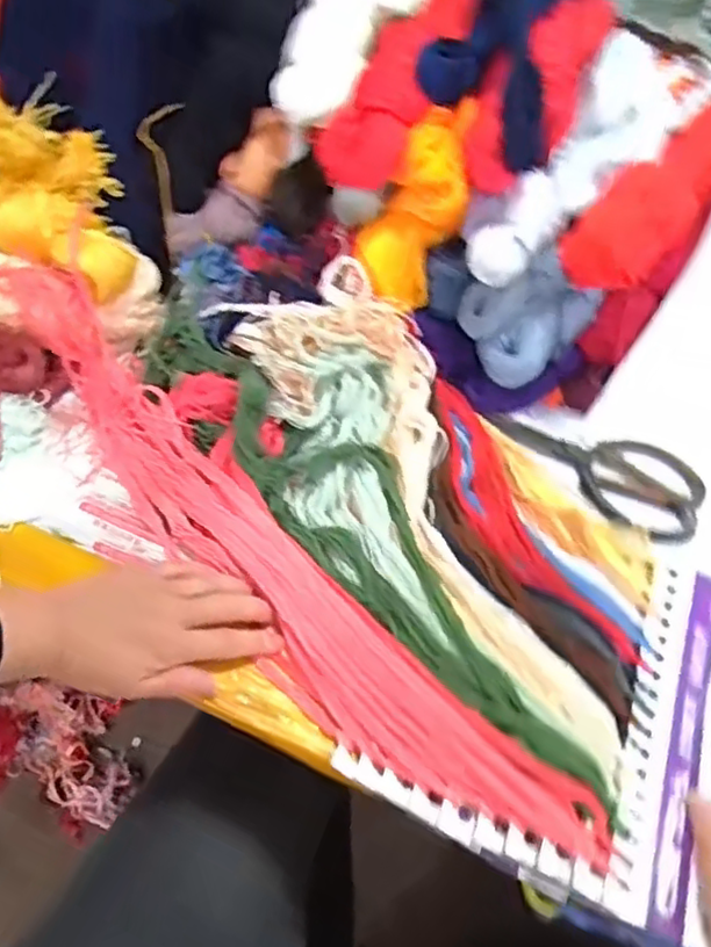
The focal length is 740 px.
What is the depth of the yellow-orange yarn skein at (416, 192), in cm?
60.6
